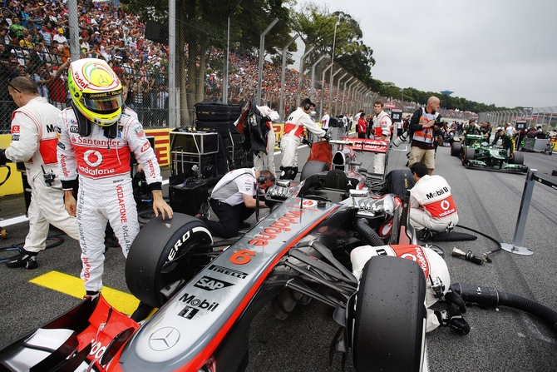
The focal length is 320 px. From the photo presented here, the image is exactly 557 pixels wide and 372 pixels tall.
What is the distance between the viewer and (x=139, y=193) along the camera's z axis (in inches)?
187

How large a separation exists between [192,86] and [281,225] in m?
7.39

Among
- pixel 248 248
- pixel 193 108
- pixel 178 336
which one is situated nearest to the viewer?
pixel 178 336

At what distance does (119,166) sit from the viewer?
2283 millimetres

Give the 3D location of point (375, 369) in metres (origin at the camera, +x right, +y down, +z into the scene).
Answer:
(0.46, 0.86, 1.50)

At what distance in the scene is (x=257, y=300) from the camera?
1.73 metres

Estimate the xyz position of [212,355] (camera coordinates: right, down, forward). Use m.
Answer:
(-0.29, 0.75, 1.41)

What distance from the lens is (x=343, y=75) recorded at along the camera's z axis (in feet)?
89.1

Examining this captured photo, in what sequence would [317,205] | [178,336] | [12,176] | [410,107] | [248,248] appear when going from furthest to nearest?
[410,107], [12,176], [317,205], [248,248], [178,336]

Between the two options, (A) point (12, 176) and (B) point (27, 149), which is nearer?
(B) point (27, 149)

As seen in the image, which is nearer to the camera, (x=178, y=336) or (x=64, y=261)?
(x=178, y=336)

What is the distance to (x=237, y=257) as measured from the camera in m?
1.93

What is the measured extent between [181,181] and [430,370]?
3754 millimetres

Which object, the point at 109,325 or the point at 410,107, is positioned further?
the point at 410,107

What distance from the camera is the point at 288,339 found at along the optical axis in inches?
88.4

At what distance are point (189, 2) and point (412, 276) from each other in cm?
923

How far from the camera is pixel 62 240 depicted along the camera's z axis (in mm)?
3670

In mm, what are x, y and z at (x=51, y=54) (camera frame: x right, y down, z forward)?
(-4092, -2364, 5719)

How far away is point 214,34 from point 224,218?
748 centimetres

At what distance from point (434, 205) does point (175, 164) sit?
4.10 meters

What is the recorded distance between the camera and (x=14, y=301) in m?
2.51

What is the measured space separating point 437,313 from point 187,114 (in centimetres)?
787

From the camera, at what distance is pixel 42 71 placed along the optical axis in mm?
5711
